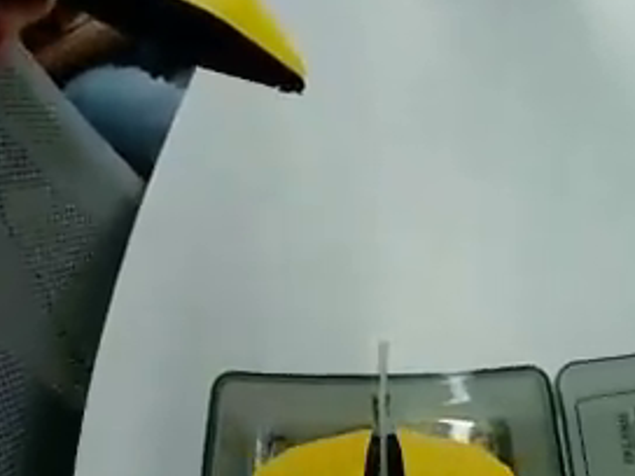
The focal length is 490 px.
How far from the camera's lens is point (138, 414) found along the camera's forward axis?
20.4cm

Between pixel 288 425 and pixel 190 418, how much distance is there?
0.07 meters

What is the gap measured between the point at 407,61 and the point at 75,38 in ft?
1.97

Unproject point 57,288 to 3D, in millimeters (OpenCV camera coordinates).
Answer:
(-141, 28, 240)

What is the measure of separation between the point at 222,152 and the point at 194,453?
185mm

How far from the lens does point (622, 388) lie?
0.505 feet

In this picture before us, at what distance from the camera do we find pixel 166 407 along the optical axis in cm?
20.6

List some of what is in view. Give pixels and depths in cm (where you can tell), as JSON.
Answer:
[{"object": "fixture", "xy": [281, 416], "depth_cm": 15.6}, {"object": "thin clear divider", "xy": [381, 381]}]

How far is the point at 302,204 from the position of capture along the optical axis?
0.27m

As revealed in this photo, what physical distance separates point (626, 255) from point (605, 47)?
241 mm

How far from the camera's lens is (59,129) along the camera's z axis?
9.77 inches

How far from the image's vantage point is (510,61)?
34.9cm

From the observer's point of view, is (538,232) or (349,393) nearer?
(349,393)

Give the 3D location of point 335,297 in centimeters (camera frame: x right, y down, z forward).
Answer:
(0.8, 2.8, 23.5)

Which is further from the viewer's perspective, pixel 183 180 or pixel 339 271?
pixel 183 180

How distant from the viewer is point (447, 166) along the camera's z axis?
0.926 feet

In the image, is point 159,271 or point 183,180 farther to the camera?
point 183,180

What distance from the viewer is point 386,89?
334 millimetres
